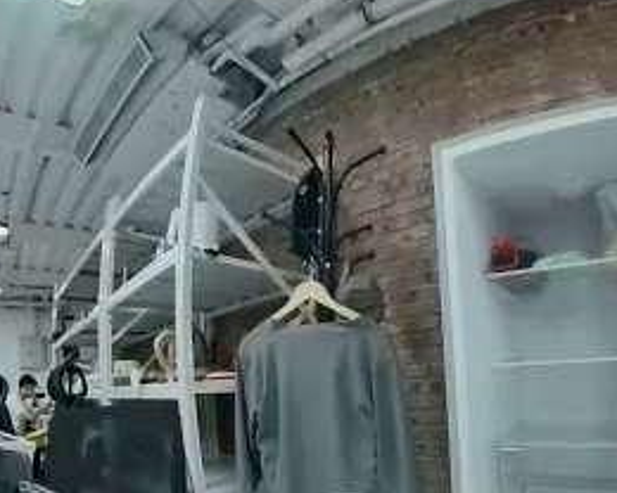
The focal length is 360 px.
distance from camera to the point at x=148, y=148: 8.3 ft
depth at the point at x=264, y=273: 5.0 ft
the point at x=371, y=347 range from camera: 2.8 ft
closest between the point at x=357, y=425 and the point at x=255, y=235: the point at x=357, y=425
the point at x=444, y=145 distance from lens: 2.4 ft
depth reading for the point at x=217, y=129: 4.8 ft
